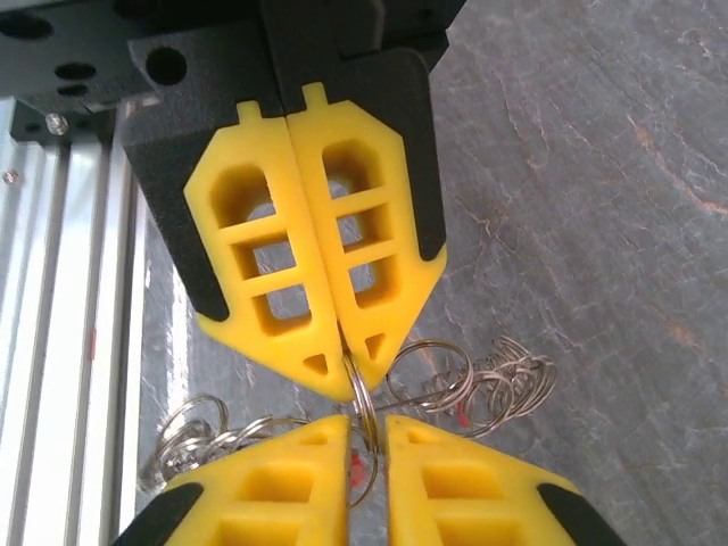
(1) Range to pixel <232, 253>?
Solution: 0.083 metres
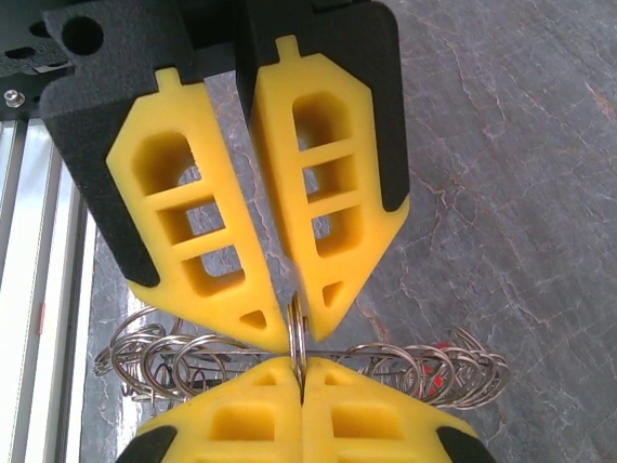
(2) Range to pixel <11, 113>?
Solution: 0.313 metres
